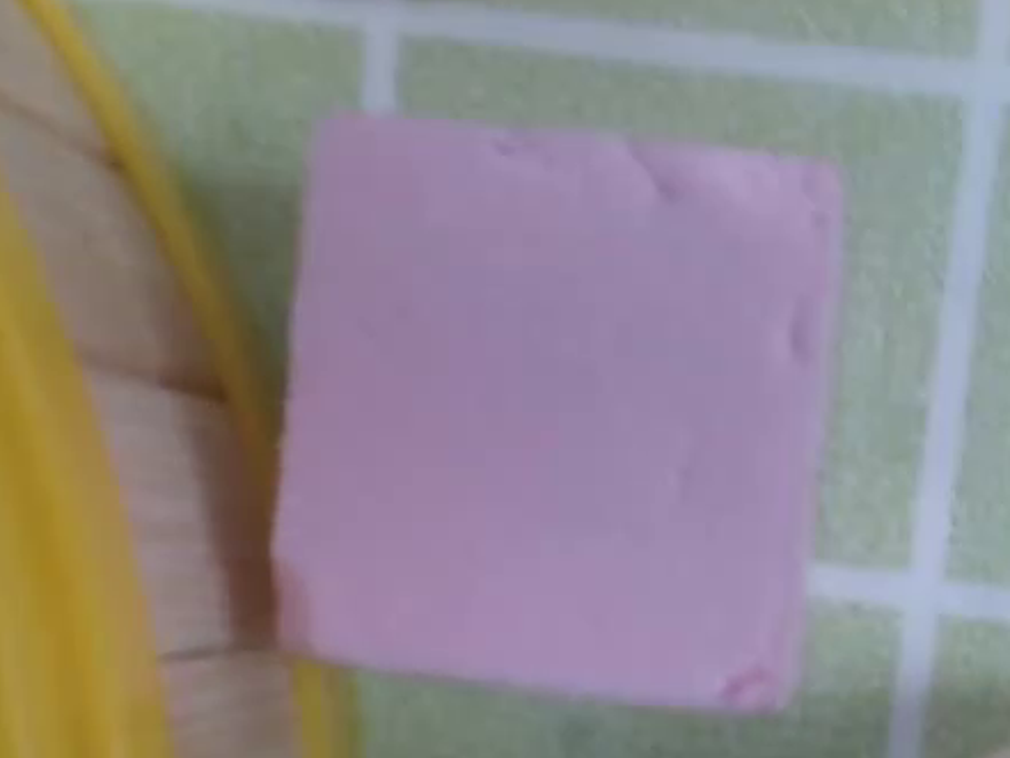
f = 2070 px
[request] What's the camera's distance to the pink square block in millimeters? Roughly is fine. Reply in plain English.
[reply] Measured from the camera, the pink square block is 139 mm away.
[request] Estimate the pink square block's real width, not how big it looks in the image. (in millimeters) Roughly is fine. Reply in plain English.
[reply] Measured across, the pink square block comes to 36 mm.
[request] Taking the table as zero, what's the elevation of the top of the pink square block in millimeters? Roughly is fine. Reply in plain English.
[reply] Measured up from the table, the highest point of the pink square block is at 36 mm.
